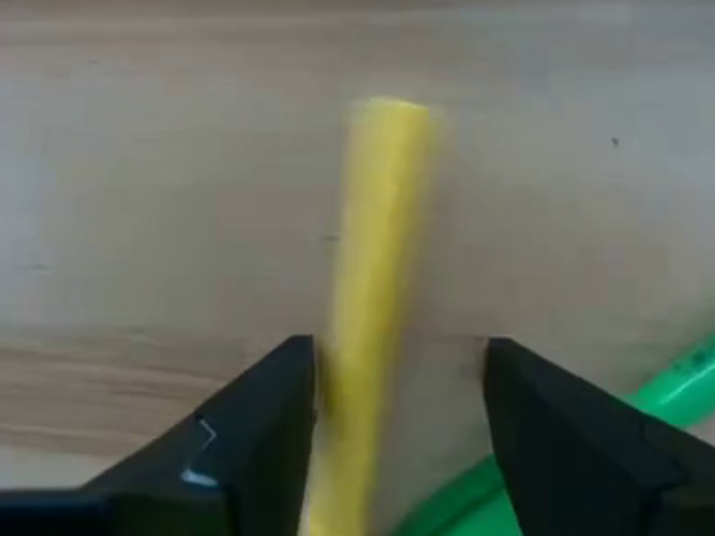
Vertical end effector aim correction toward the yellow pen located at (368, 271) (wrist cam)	up
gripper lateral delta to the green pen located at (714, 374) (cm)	right by 5.2
